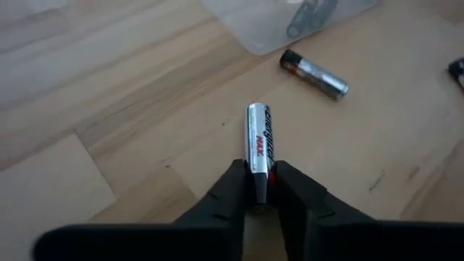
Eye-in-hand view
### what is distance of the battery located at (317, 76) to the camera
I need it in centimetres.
Somewhere near 11.3 centimeters.

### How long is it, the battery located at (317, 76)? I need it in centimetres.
I'd guess 3.6 centimeters.

